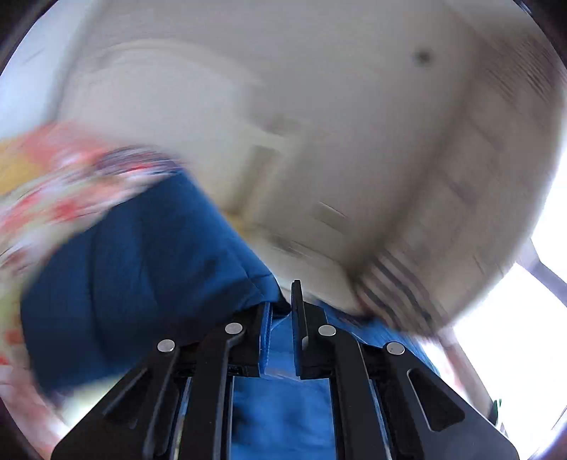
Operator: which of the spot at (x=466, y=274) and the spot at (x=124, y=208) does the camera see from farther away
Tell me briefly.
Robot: The spot at (x=466, y=274), it's more distant.
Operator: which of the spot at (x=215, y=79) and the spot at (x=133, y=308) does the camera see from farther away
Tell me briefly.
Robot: The spot at (x=215, y=79), it's more distant.
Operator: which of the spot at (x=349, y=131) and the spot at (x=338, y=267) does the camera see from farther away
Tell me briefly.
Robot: The spot at (x=338, y=267), it's more distant.
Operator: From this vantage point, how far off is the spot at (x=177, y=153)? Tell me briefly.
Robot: Roughly 88.4 cm.
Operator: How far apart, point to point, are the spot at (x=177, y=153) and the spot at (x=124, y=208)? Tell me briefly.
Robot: Approximately 87.8 cm.
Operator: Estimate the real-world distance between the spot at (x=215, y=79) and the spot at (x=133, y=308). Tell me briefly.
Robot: About 101.2 cm, straight-line.
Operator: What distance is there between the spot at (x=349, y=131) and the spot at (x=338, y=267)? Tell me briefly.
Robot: Roughly 66.8 cm.
